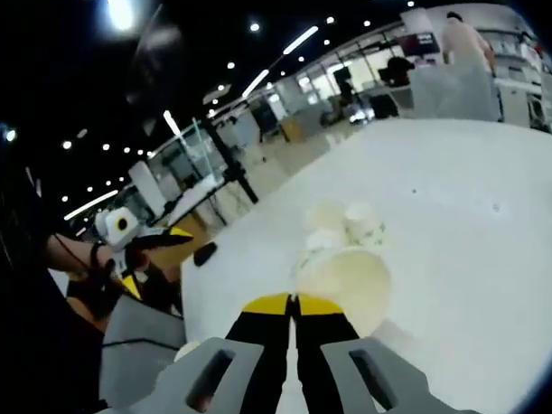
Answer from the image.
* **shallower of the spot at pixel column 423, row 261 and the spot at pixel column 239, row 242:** spot at pixel column 423, row 261
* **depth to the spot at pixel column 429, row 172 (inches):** 14
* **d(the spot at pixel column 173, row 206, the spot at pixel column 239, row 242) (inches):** 67
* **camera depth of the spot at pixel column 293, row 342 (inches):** 9
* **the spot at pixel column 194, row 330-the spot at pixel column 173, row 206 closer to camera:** spot at pixel column 194, row 330
